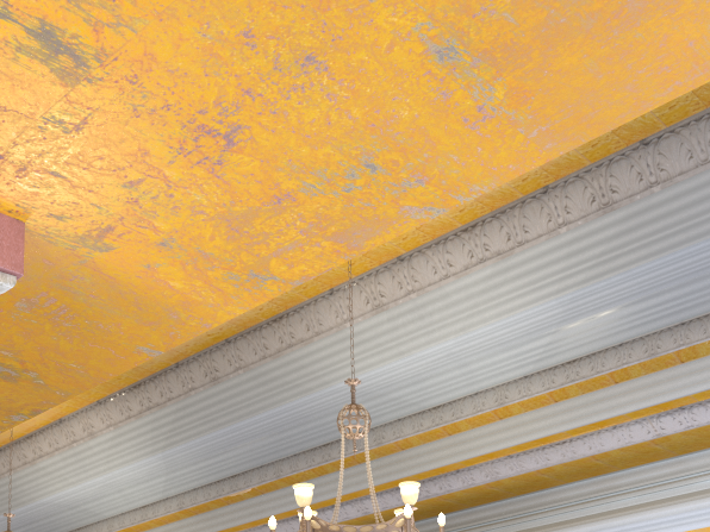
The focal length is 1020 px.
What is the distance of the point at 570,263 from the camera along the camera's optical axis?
6.03m

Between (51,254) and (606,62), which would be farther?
(51,254)

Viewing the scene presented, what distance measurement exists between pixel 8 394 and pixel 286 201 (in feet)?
5.70

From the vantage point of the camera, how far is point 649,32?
2.32m

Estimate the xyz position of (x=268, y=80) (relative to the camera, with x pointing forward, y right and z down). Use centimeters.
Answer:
(245, -18, -37)

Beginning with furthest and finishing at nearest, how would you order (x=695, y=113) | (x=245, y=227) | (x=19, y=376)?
(x=695, y=113) → (x=19, y=376) → (x=245, y=227)

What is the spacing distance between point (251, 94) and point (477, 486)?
5204 millimetres

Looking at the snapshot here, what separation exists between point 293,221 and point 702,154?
126 inches

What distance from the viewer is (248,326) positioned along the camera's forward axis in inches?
298

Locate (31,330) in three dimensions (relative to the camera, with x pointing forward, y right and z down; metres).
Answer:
(3.52, -1.06, 0.21)

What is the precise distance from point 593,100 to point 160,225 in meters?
1.18

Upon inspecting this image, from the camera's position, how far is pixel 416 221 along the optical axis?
2.96 metres

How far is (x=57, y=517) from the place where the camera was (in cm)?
1000

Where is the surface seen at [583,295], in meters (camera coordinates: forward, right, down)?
(6.10, 1.31, 0.16)

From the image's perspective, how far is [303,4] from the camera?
226 cm

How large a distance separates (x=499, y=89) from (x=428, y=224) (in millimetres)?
3904

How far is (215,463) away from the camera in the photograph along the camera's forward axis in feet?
27.9

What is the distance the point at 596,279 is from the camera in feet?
19.5

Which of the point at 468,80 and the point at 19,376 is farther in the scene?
the point at 19,376

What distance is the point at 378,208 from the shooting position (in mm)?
2898

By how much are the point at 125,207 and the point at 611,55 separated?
127 cm

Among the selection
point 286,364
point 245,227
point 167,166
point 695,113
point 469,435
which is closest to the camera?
point 167,166

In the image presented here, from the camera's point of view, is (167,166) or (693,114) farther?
(693,114)
